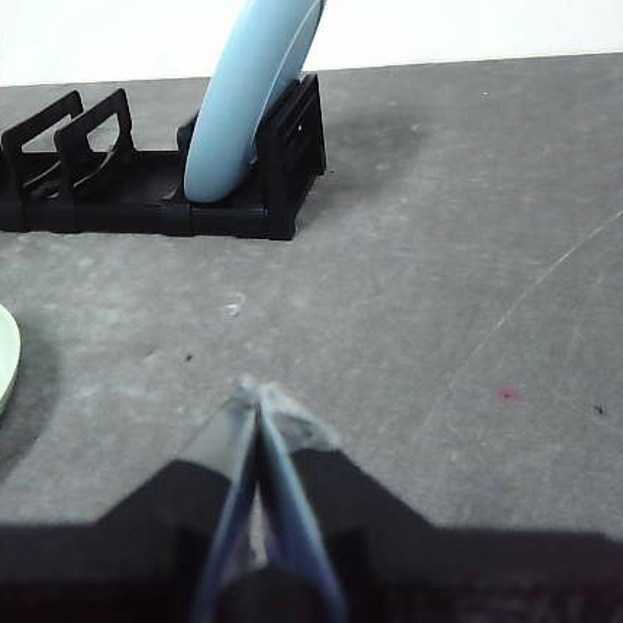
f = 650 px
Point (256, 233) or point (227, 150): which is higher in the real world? point (227, 150)
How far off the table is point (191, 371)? around 0.0 centimeters
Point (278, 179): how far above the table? around 4.0 centimeters
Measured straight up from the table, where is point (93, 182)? around 2.2 centimeters
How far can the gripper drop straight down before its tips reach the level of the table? around 12.5 centimeters
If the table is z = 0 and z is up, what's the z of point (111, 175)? around 1.7 centimeters
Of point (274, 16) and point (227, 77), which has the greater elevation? point (274, 16)
